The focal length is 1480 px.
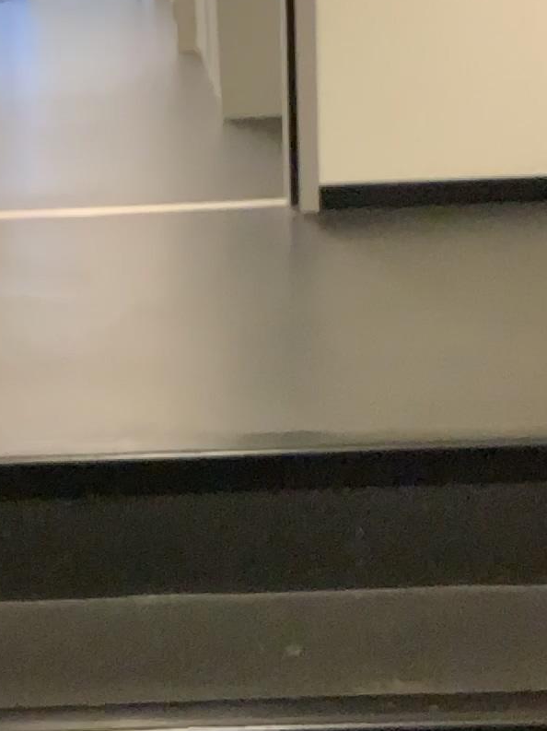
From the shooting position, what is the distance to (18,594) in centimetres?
164

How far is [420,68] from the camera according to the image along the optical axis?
2753 mm

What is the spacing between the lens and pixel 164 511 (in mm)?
1618

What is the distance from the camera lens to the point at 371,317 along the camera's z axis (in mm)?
2102

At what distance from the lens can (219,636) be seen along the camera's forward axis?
1574mm

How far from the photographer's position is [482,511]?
164cm

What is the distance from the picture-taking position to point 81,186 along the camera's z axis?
10.1 ft

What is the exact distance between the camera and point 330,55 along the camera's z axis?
271 cm

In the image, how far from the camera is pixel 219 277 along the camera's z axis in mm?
2361
